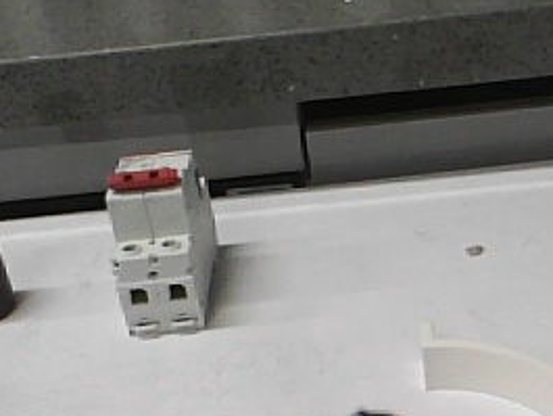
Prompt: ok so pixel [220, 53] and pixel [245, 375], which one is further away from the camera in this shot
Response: Pixel [220, 53].

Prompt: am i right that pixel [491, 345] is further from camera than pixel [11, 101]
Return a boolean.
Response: False

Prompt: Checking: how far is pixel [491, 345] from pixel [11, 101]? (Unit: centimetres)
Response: Around 29.8 cm.

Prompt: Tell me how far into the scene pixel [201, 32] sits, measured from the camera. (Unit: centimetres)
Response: Around 56.0 cm.

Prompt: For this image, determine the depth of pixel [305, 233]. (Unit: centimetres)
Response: Around 54.5 cm.

